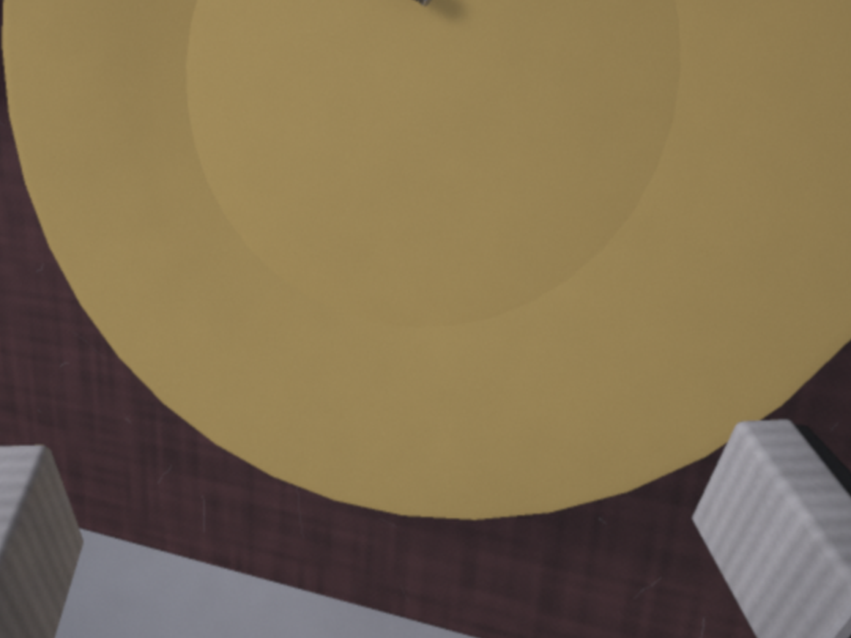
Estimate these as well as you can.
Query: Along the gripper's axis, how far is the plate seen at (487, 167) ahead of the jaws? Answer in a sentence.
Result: The fingertips would come level with the plate after a forward move of 11.1 cm.
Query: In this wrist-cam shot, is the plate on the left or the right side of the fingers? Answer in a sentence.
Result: Relative to the gripper, the plate is on the right.
